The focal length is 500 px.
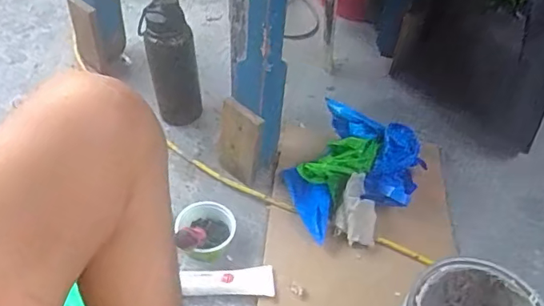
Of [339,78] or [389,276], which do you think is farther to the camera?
[339,78]

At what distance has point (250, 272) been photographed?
0.774 metres

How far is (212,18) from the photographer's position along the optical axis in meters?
1.284

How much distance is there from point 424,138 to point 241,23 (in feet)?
1.414

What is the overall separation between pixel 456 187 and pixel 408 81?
343 mm

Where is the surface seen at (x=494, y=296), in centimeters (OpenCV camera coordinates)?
(28.1, 18.2, 63.3)

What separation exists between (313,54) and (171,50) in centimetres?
46.7

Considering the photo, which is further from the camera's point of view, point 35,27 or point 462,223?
point 35,27

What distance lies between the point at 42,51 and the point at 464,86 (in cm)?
101.7

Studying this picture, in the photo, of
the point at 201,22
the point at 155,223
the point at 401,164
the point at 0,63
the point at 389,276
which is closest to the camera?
the point at 155,223

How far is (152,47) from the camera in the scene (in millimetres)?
920

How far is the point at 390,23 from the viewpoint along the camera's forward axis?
1210 millimetres

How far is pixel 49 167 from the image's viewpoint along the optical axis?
38.4 cm

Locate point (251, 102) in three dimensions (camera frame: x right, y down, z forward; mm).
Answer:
(-35, -86, 864)

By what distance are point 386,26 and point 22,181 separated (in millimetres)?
1010

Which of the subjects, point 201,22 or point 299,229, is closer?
point 299,229

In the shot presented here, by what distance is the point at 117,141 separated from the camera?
411 mm

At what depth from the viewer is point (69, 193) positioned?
1.278ft

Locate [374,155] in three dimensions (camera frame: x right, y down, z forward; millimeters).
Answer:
(180, 5, 885)

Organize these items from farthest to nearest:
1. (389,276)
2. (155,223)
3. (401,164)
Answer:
(401,164) > (389,276) > (155,223)

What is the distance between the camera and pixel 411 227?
901 mm

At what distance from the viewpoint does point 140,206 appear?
43.6cm

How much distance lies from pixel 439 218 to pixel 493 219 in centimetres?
10.7
